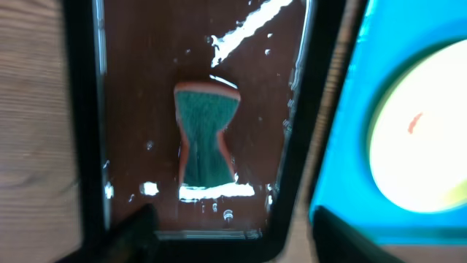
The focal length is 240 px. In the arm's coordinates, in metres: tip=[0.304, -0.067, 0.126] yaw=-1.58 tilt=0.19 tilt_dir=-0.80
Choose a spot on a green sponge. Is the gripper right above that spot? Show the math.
Green sponge: at (206, 101)
Where the gripper would land: (215, 131)
Offset right in the picture: about -0.006 m
Offset up in the picture: about 0.025 m
Picture right, in the arm's axes = (cos(yaw), sin(yaw)) = (cos(-1.58), sin(-1.58)) = (-0.009, -1.000)
Picture up, in the arm's axes = (-sin(yaw), cos(yaw)) = (1.000, -0.009)
Move = offset right * picture right + offset up * picture up = -0.006 * (-0.009, -1.000) + 0.025 * (1.000, -0.009) = (0.025, 0.006) m
Goal = tip + move = (0.304, -0.067) + (0.025, 0.006) = (0.329, -0.061) m
Length of the move = sqrt(0.025^2 + 0.006^2) = 0.026 m
Lined up (within 0.02 m)? 0.026 >= 0.02, so no
